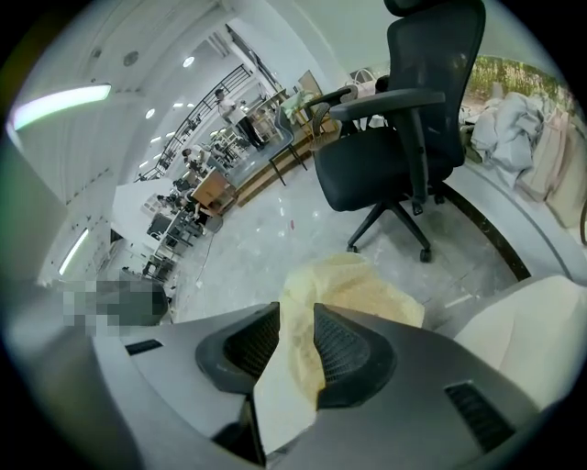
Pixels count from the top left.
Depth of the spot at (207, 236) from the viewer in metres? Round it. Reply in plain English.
The spot at (207, 236) sits 2.7 m from the camera.
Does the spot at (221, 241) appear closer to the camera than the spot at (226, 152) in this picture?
Yes
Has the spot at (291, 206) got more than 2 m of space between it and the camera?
No
